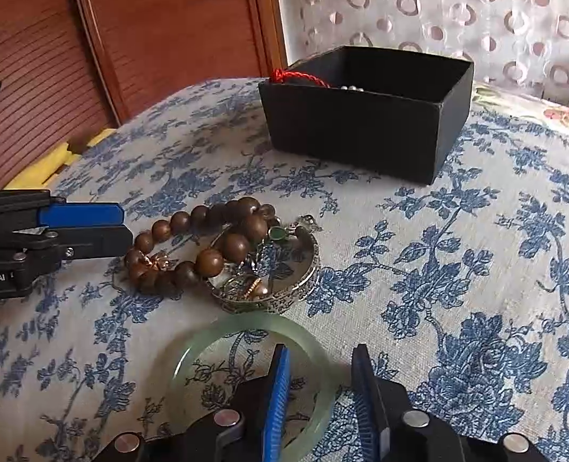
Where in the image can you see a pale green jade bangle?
(244, 379)

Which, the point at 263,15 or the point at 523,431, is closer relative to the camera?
the point at 523,431

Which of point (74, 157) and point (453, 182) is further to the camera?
point (74, 157)

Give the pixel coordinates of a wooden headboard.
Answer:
(109,21)

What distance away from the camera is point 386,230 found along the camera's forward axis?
0.173 m

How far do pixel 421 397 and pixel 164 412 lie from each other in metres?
0.108

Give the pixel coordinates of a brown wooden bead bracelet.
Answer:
(196,246)

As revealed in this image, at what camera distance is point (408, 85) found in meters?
0.268

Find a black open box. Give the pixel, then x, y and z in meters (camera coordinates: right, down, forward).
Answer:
[367, 107], at (0.047, -0.074, 0.181)

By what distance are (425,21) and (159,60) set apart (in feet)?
5.073

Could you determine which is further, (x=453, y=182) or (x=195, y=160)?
(x=195, y=160)

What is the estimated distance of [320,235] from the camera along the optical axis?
179 millimetres

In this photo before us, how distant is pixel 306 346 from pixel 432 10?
6.891 ft

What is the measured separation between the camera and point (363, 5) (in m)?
1.697

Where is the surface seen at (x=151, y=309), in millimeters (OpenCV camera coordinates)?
(-73, 40, 164)

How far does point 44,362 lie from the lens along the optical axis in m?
0.152

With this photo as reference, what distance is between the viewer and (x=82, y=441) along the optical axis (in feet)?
0.370

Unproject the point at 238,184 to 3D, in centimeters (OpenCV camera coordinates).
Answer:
(-3.3, -3.3, 23.2)

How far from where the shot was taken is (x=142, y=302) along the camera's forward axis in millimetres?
169

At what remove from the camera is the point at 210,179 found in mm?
244

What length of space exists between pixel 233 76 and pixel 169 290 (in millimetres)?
1243
